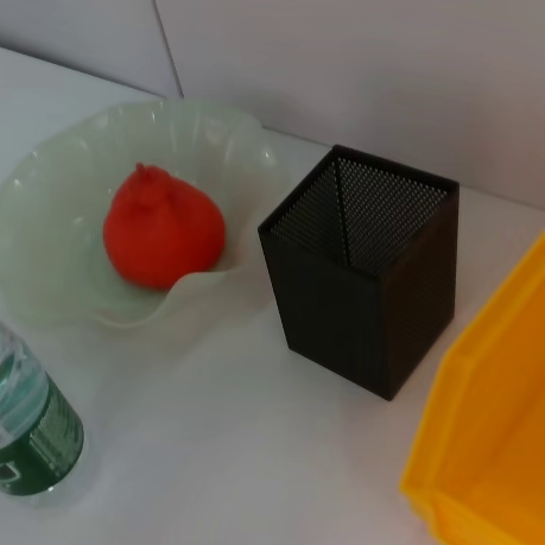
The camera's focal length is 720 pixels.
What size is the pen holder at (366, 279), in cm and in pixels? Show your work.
Actual size ~ 12.6 cm
Opposite edges: (310, 359), (411, 167)
Size in the image = sqrt((411 - 310)**2 + (359 - 167)**2) = 217 px
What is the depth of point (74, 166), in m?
0.555
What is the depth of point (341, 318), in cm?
37.1
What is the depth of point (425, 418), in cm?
29.3
